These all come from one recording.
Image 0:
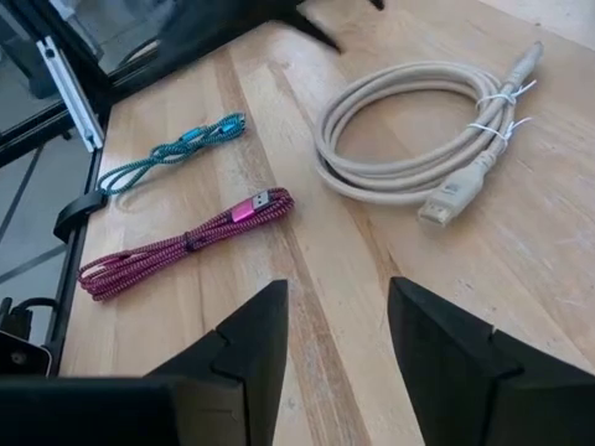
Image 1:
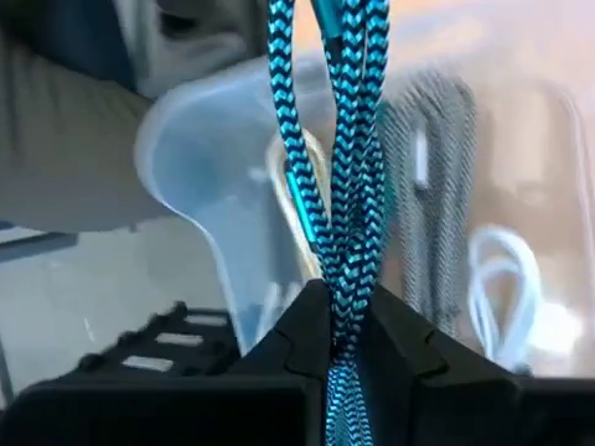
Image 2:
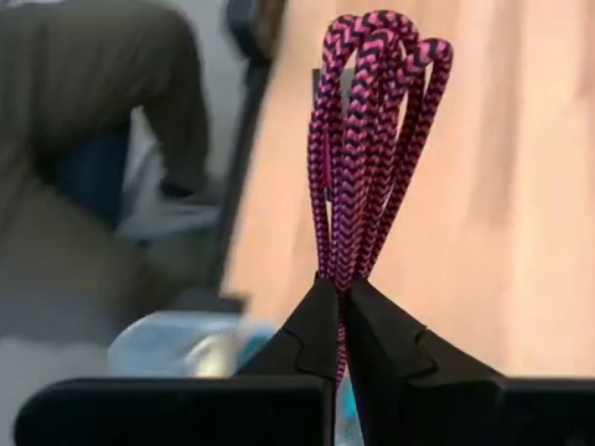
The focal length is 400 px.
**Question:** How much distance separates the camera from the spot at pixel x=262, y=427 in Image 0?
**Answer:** roughly 7.1 cm

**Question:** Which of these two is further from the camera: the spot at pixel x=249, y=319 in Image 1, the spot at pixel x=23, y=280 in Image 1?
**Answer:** the spot at pixel x=23, y=280 in Image 1

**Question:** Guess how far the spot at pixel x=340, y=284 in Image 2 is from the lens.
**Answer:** roughly 10.0 cm

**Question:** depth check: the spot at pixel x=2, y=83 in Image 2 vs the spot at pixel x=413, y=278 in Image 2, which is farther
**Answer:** the spot at pixel x=2, y=83 in Image 2

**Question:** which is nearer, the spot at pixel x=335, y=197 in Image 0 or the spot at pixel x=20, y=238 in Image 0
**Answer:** the spot at pixel x=335, y=197 in Image 0

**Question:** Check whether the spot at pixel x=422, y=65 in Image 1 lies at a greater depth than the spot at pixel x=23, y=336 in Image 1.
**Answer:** no

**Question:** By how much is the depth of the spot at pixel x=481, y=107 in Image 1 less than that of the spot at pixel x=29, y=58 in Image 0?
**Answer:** 275.3 cm

